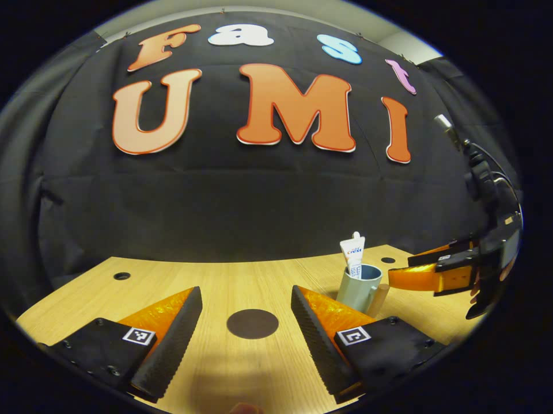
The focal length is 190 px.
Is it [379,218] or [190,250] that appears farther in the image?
[379,218]

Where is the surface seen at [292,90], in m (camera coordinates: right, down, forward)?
(0.068, -0.420, 0.478)

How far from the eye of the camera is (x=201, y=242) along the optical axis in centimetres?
53.8

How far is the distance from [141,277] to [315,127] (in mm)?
756

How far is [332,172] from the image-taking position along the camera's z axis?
580 millimetres

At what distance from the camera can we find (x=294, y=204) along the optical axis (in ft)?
1.882

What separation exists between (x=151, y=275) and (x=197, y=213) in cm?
27.5

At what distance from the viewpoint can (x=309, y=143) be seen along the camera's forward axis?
53.8 cm

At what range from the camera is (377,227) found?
68.3cm

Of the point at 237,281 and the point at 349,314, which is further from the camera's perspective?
the point at 237,281

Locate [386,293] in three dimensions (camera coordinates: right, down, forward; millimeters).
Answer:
(204, 168, 251)

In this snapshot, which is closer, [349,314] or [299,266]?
[349,314]

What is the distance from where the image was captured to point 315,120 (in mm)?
517

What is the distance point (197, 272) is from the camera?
50.4 centimetres

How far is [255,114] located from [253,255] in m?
0.501

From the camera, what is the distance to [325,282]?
0.492 metres

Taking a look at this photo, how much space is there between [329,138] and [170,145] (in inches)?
19.03
